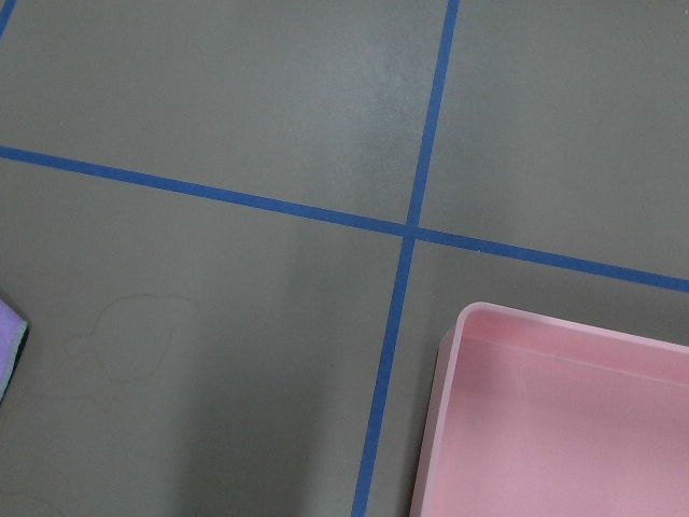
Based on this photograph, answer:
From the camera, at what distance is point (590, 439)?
0.371 metres

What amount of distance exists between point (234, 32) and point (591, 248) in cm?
36.1

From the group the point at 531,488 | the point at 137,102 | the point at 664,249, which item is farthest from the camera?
the point at 137,102

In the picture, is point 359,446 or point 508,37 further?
point 508,37

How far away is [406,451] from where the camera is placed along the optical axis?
37.1 centimetres

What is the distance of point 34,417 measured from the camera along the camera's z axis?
0.379 metres

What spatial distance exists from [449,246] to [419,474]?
0.174 metres

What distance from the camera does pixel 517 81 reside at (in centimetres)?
43.8

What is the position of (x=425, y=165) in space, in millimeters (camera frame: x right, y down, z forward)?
(68, -77, 421)

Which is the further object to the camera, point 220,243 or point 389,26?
point 389,26

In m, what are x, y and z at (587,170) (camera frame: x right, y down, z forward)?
(0.203, -0.073, 0.419)

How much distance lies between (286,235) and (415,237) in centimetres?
10.5

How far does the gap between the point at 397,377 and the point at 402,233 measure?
115 millimetres

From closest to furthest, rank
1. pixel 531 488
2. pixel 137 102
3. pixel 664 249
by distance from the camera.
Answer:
pixel 531 488 < pixel 664 249 < pixel 137 102

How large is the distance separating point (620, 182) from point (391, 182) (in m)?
0.192

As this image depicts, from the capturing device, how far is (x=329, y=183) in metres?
0.418

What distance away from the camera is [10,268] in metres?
0.404

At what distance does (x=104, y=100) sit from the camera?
43.6cm

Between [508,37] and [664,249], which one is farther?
[508,37]

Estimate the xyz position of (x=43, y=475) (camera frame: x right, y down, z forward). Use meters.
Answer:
(-0.226, 0.163, 0.370)

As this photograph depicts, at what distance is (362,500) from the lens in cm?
36.4

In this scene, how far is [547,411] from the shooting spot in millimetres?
375

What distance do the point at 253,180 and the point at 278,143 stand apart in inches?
1.52
